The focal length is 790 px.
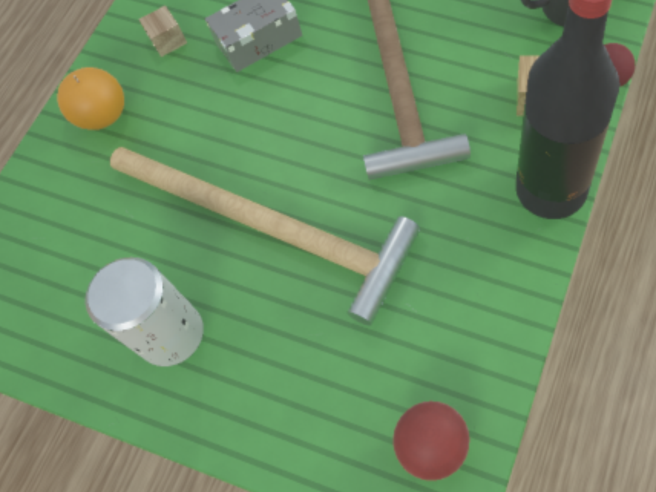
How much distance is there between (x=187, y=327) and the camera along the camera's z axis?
2.464 ft

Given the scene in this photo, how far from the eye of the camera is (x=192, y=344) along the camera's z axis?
2.534ft

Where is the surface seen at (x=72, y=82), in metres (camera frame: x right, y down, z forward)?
(-0.268, -0.175, 0.869)

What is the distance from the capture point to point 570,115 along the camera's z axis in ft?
2.01

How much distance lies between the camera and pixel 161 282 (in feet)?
2.27

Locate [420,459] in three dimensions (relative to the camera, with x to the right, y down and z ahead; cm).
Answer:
(7.7, 17.7, 65.4)

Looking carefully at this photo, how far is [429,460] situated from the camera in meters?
0.65

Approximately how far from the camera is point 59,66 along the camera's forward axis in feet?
6.79

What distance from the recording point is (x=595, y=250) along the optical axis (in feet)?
5.38

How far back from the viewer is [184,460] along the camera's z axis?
0.75 metres

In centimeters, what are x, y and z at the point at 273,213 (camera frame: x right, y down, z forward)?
(-5.4, -3.3, 81.0)

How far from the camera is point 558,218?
78.0 centimetres
